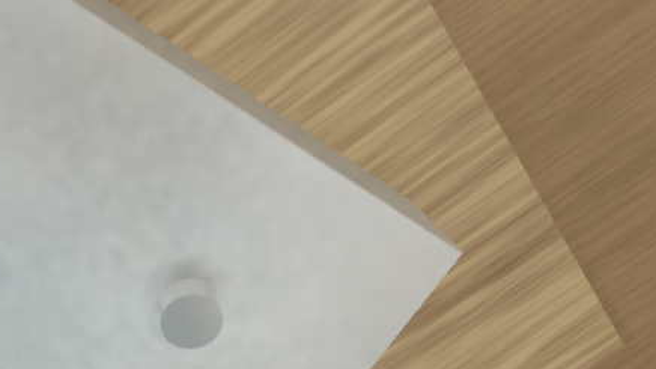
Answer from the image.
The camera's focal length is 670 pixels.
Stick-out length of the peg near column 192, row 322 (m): 0.009
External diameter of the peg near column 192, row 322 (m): 0.017
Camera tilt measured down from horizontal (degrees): 65
